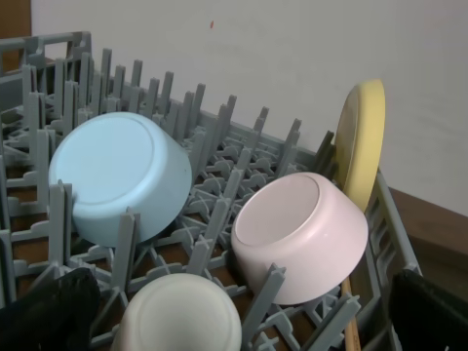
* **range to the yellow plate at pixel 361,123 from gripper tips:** 0.258m
